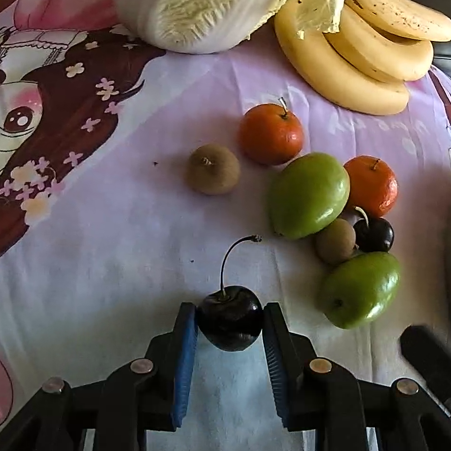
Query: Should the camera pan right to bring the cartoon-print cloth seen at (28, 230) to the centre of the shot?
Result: no
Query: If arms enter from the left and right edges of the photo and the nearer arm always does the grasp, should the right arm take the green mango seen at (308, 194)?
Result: yes
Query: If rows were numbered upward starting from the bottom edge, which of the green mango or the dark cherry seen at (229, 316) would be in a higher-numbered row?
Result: the green mango
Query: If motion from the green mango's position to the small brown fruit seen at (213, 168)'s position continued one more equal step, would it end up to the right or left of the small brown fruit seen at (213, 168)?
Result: left
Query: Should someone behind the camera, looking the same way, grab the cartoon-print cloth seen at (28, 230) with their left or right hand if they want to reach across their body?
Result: right
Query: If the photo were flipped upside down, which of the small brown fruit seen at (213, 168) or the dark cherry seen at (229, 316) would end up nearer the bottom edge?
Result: the small brown fruit
